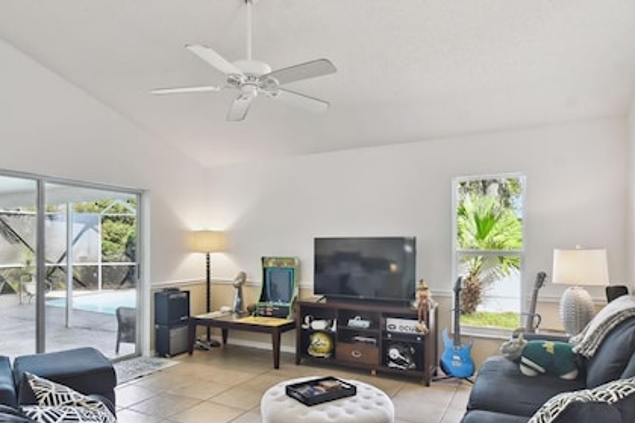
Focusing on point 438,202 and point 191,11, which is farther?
point 438,202

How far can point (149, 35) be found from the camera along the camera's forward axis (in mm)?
3493

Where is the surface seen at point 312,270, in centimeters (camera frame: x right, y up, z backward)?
(-7, -73, -516)

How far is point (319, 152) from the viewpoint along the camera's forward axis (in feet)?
17.1

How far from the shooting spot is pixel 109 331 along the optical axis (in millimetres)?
4685

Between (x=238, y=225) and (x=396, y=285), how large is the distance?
2.31m

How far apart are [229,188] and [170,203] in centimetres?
83

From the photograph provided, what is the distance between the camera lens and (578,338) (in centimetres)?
278

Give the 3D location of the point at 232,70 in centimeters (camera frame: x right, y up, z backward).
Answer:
(-50, 81, -256)

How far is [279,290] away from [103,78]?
3.01m

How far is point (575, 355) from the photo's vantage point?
2.64 metres

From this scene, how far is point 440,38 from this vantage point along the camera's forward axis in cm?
328

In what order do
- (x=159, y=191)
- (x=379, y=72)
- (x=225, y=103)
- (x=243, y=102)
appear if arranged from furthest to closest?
1. (x=159, y=191)
2. (x=225, y=103)
3. (x=379, y=72)
4. (x=243, y=102)

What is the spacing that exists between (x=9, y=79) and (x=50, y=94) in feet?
1.18

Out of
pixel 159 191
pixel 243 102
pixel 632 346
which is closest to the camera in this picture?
pixel 632 346

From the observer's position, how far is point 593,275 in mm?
3413

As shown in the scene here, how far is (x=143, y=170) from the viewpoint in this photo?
496cm

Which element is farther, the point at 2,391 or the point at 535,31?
the point at 535,31

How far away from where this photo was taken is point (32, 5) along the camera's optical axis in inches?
129

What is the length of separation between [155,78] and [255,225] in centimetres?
223

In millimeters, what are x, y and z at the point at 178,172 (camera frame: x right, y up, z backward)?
(-1805, 492, -5488)

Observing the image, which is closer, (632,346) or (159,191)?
(632,346)

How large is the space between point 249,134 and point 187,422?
3.12 meters
